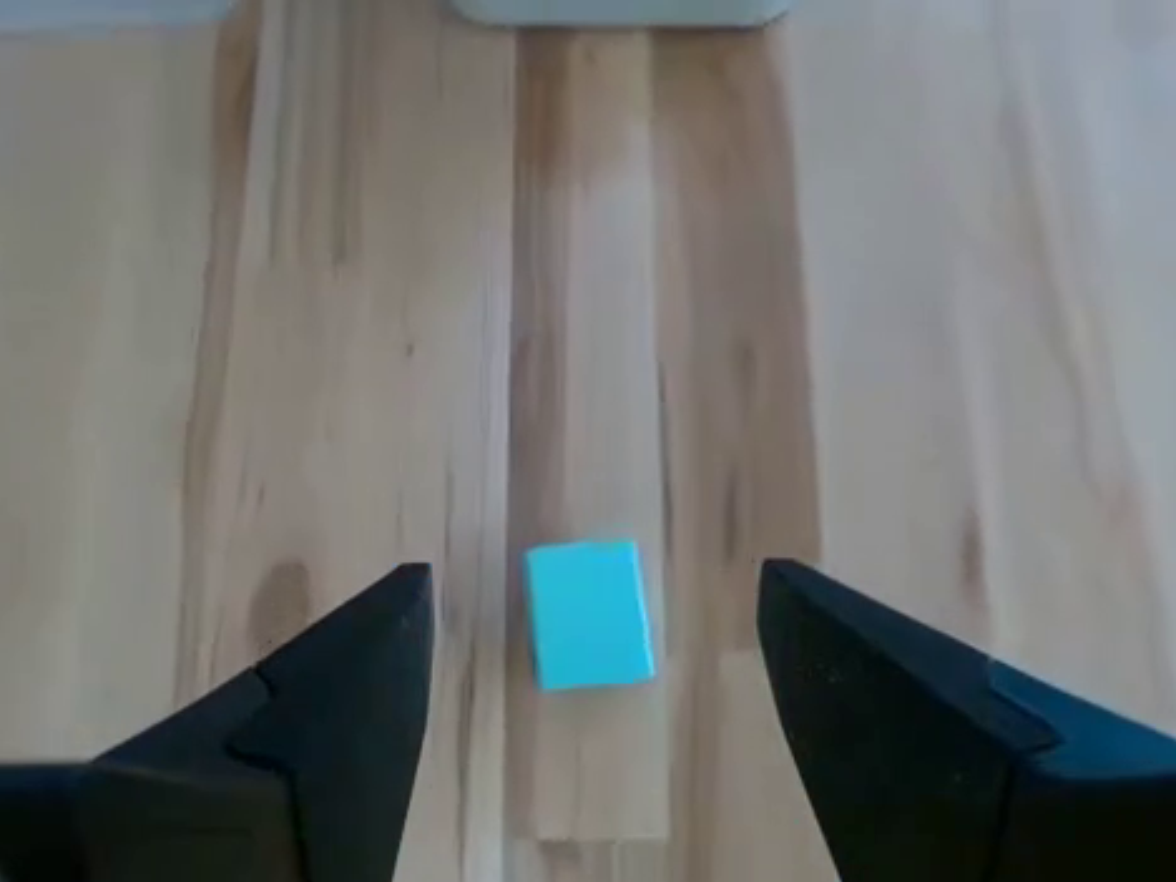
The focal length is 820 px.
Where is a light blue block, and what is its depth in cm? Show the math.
Location: (589, 591)
Edge pixels: (581, 544), (597, 684)
Span in pixels = √((597 - 581)² + (684 - 544)²) = 141 px
True span ≈ 3.6 cm
Depth = focal length · true span / span in pixels = 820 · 3.6 / 141 = 20.9 cm
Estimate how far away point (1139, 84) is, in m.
0.254
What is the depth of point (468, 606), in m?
0.237
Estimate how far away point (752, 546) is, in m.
0.234
